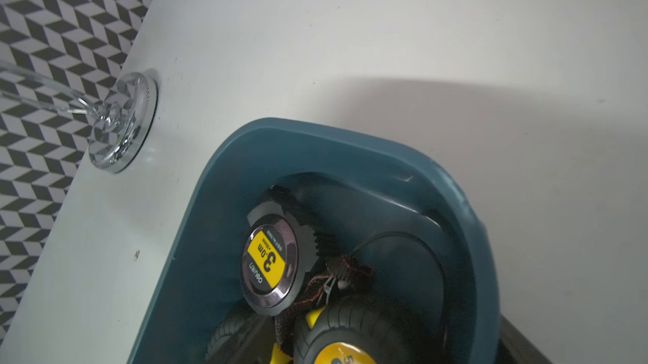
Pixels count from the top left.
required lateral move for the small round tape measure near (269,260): left
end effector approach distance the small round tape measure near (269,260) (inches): 1.6
